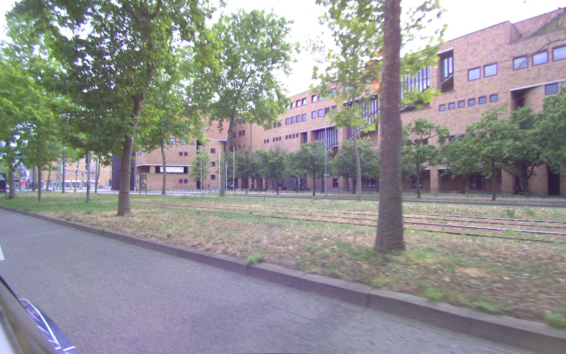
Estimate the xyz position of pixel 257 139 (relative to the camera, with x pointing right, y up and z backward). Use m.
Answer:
(-5.42, 9.11, -76.23)

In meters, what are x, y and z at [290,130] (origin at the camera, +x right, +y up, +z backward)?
(2.66, 9.95, -65.97)

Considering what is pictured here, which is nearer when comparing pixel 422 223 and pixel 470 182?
pixel 422 223

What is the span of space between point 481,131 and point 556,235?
36070 mm

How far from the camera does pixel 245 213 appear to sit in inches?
555

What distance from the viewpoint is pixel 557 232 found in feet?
25.2

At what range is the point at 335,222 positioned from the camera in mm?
9898

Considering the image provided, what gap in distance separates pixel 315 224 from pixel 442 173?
40059mm

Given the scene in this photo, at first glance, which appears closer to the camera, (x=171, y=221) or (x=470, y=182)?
(x=171, y=221)

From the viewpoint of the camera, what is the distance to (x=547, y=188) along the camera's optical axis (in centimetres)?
3232

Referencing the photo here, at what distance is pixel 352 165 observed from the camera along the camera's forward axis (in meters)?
30.0

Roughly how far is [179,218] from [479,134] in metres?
40.0

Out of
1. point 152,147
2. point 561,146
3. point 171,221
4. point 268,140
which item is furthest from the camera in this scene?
point 268,140

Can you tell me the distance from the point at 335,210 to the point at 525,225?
747 centimetres

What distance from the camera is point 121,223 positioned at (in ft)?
32.3

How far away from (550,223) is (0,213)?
27593 mm

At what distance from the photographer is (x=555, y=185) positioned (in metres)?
34.3

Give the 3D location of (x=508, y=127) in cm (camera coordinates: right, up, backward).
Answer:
(1753, 361, -2243)

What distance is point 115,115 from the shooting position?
38.2 feet

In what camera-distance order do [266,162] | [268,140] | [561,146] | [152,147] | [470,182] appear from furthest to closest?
[268,140] → [470,182] → [266,162] → [152,147] → [561,146]

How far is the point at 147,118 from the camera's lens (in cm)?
1297

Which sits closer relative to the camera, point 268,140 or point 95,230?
point 95,230

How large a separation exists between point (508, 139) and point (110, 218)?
2610 centimetres
